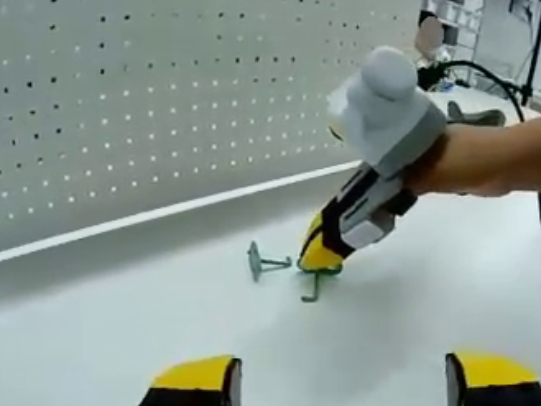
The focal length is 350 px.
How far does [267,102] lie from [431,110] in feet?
0.816

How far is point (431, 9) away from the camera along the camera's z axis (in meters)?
3.124

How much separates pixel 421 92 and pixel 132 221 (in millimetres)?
343

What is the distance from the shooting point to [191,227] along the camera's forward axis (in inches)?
15.63

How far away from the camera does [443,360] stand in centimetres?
24.0

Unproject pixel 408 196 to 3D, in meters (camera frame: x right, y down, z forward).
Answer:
(0.098, -0.005, 0.235)

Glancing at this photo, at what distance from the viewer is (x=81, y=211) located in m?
0.352

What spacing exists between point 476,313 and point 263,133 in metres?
0.327

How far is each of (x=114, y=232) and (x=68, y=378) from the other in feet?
0.632

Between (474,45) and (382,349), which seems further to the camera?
(474,45)

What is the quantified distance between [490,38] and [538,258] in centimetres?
533.2

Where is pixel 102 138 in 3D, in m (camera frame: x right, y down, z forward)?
(-0.179, -0.064, 0.332)

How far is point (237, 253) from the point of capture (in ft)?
1.185

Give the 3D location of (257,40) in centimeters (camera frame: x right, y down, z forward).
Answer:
(-2.1, -18.6, 37.2)

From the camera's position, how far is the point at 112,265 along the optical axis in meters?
0.331

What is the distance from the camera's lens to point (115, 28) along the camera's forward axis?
0.285 meters

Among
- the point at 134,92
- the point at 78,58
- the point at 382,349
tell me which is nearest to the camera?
the point at 382,349

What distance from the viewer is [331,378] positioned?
23.4cm

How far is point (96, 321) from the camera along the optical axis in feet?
0.879

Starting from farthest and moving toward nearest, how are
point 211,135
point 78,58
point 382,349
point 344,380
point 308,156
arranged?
point 308,156, point 211,135, point 78,58, point 382,349, point 344,380

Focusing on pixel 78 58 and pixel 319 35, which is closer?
pixel 78 58

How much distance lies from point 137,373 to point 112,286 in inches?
4.08

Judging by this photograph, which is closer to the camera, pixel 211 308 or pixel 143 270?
pixel 211 308
